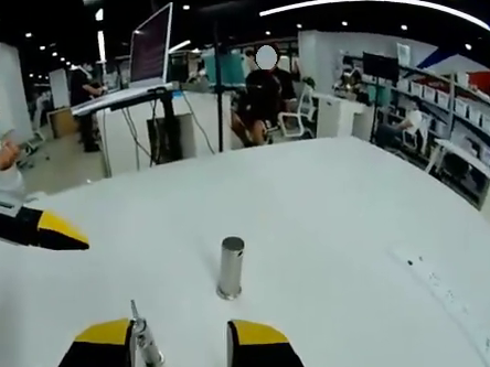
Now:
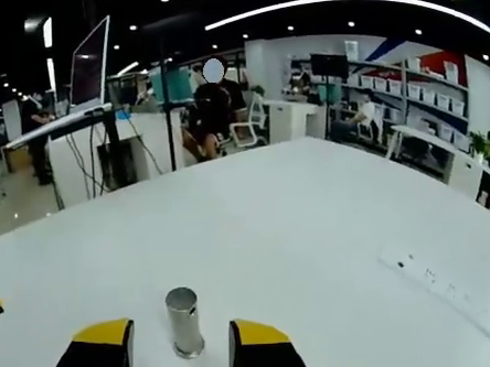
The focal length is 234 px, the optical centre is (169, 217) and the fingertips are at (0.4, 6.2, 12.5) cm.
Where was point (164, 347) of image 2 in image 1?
[208, 288]
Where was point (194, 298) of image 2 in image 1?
[242, 245]
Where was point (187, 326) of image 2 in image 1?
[232, 268]
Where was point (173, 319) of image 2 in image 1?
[223, 258]
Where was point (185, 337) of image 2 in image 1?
[229, 279]
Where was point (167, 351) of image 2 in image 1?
[210, 291]
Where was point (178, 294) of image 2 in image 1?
[231, 241]
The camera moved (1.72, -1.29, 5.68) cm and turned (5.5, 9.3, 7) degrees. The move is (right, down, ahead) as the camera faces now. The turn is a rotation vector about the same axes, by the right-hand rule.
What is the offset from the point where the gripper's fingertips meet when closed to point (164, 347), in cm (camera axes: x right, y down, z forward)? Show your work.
Same point in image 1: (208, 288)
Lens distortion: too large to triangulate
Depth ≈ 16.9 cm
Right of the camera ≈ -0.4 cm
Down from the camera ≈ 10.6 cm
Offset = (right, down, depth) - fingertips = (-0.4, 10.6, 16.9) - (0.4, 6.2, 12.5) = (-0.8, 4.4, 4.4) cm
Between the fingers? no
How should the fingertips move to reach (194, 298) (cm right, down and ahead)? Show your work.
Same point in image 1: (242, 245)
Lens distortion: small
Corrected for the turn = (242, 245) rotated by (-5.5, -9.3, -7) degrees = (207, 260)
Parallax in y = 260 - 298 = -38 px
Pixels from centre = 260 - 217 = 43 px
Depth = (focal length · move down - pixels from centre · move ahead) / parallax = (234 · (-1.29) - 43 · 5.68) / (-38) = (-301.86 - 244.24) / (-38) = -546.1 / (-38) = 14.4 cm
Right of the camera ≈ 1.6 cm
Down from the camera ≈ 5.2 cm
Offset = (right, down, depth) - fingertips = (1.6, 5.2, 14.4) - (0.4, 6.2, 12.5) = (1.2, -1.0, 1.9) cm
Between the fingers? no
